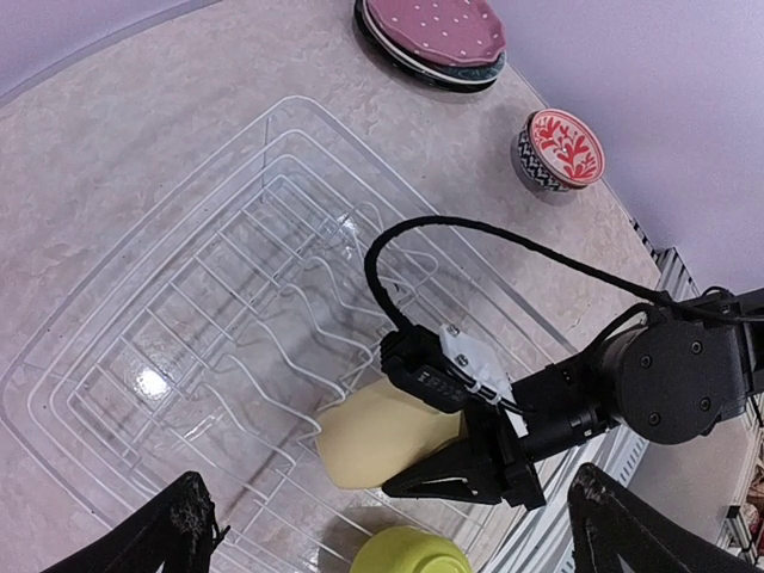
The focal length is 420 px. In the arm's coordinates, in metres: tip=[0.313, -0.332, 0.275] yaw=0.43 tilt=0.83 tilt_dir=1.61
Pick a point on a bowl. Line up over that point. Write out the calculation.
Bowl: at (399, 549)
Spot straight below the gripper: (266, 437)
Error right in the image ≈ 0.092 m
Error up in the image ≈ -0.088 m
Image right, in the arm's axes = (cos(yaw), sin(yaw)) = (cos(0.43), sin(0.43)) = (0.909, 0.417)
Image up, in the arm's axes = (-sin(yaw), cos(yaw)) = (-0.417, 0.909)
Move = error right × image right + error up × image up = 0.092 × (0.909, 0.417) + (-0.088) × (-0.417, 0.909) = (0.120, -0.042) m
Goal = tip + move = (0.313, -0.332) + (0.120, -0.042) = (0.433, -0.374) m
Distance to move = √(0.120² + (-0.042)²) = 0.127 m
Lined up before the move (within 0.02 m)? 0.127 ≥ 0.02, so no
